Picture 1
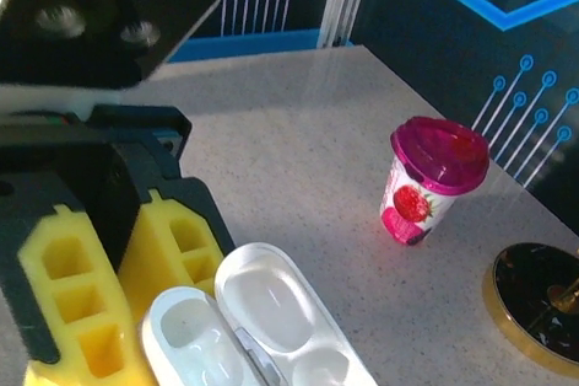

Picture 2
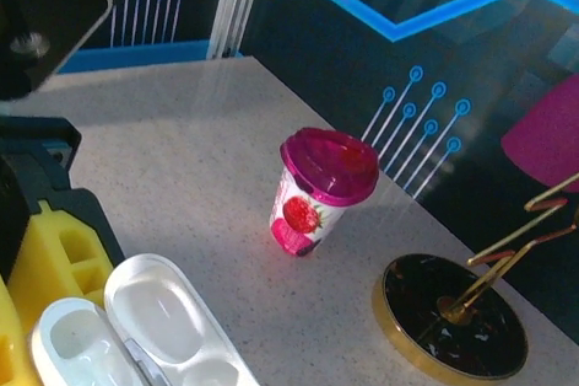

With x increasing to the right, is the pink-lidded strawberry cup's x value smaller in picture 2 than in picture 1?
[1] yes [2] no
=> 1
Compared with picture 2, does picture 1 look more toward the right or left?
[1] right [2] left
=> 2
